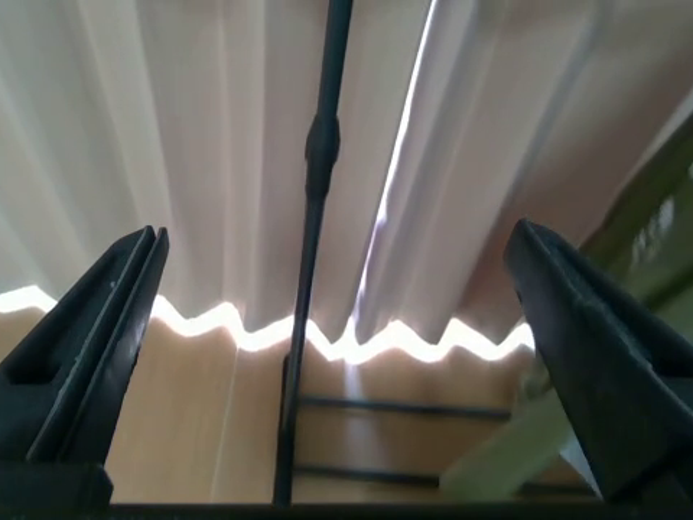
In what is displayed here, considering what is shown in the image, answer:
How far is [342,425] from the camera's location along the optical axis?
114.8 cm

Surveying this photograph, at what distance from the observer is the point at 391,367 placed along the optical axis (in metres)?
1.256

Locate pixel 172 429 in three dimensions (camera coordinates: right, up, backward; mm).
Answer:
(-425, -414, -1106)

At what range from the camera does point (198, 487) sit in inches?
40.84

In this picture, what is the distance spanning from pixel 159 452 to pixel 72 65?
0.851 m

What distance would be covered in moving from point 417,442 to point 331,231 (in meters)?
0.570

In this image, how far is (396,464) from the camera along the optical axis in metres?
1.112

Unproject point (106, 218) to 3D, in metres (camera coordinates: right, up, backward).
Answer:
(-0.515, 0.088, -0.958)

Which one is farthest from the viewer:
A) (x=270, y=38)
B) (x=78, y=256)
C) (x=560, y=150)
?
(x=78, y=256)

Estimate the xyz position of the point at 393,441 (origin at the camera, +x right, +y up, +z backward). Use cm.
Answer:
(10.9, -43.6, -114.3)

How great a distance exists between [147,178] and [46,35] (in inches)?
11.34

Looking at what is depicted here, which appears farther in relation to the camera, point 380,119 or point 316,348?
point 316,348

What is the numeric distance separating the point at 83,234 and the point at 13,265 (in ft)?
0.972

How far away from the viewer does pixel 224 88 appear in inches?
28.69

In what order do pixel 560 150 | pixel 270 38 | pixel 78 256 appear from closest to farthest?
pixel 270 38, pixel 560 150, pixel 78 256

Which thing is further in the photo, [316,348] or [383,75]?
[316,348]

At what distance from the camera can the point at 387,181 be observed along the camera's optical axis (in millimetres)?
861

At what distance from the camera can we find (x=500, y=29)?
0.655m

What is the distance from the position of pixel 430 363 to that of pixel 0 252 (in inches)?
44.17

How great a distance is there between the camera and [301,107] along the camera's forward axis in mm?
733

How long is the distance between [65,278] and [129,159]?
486mm

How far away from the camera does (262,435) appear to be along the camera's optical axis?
3.682 feet

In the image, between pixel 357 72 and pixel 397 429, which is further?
pixel 397 429
